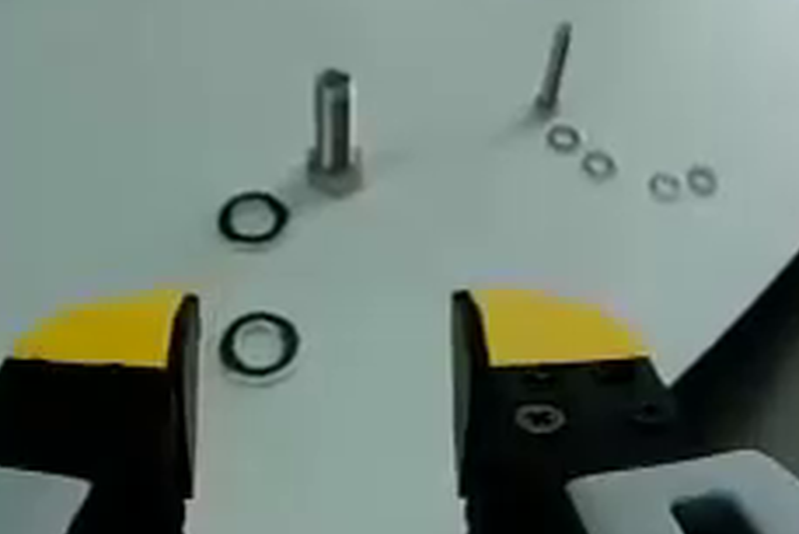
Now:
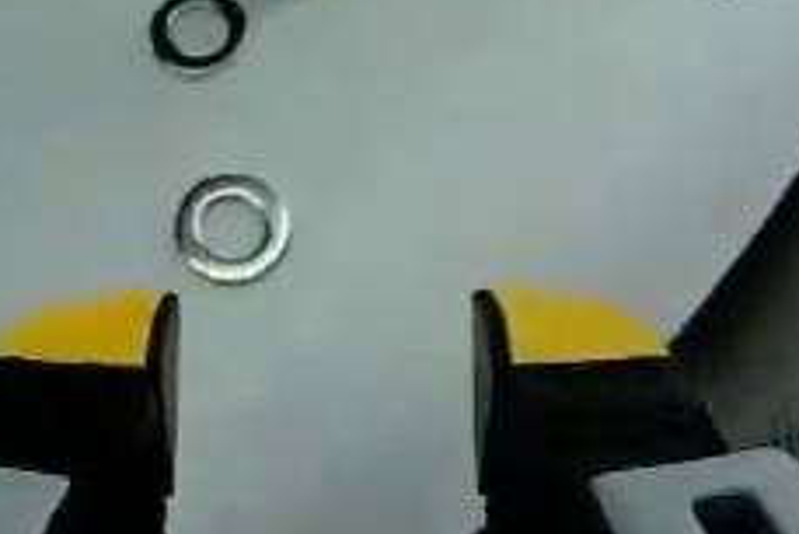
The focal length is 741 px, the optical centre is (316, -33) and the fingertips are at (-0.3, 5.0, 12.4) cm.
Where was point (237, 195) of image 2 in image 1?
[267, 327]
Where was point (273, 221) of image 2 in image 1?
[294, 346]
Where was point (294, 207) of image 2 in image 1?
[312, 340]
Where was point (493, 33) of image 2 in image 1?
[473, 231]
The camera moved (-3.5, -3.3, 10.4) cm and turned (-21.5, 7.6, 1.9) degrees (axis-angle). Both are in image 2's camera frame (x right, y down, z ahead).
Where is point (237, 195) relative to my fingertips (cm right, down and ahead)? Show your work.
Match in image 1: (267, 327)
Lens distortion: too large to triangulate
Estimated depth ≈ 23.2 cm
Right of the camera ≈ -2.6 cm
Down from the camera ≈ 7.4 cm
Offset = (right, down, depth) − fingertips = (-2.6, 7.4, 23.2) − (-0.3, 5.0, 12.4) = (-2.3, 2.4, 10.8) cm
Between the fingers? no
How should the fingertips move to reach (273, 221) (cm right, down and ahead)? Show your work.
Match in image 1: (294, 346)
Lens distortion: too large to triangulate
Estimated depth ≈ 22.7 cm
Right of the camera ≈ -1.4 cm
Down from the camera ≈ 8.1 cm
Offset = (right, down, depth) − fingertips = (-1.4, 8.1, 22.7) − (-0.3, 5.0, 12.4) = (-1.1, 3.1, 10.3) cm
Between the fingers? no
